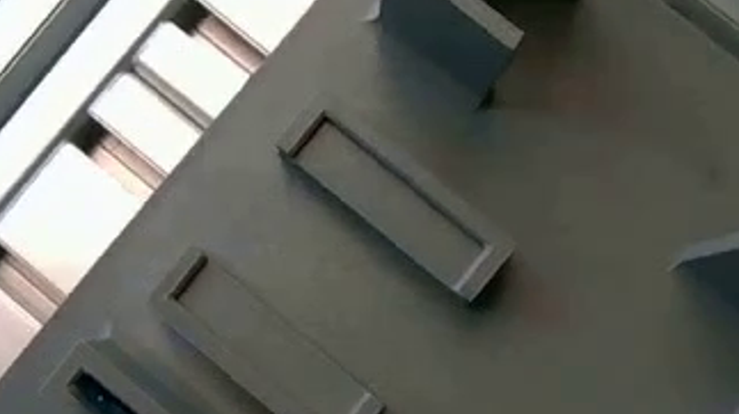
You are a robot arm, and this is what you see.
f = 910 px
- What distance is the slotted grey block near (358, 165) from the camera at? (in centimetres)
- approx. 20.9 cm
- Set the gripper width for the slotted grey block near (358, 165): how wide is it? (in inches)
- approx. 0.7 in
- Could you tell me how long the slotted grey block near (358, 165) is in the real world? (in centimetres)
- approx. 5.7 cm
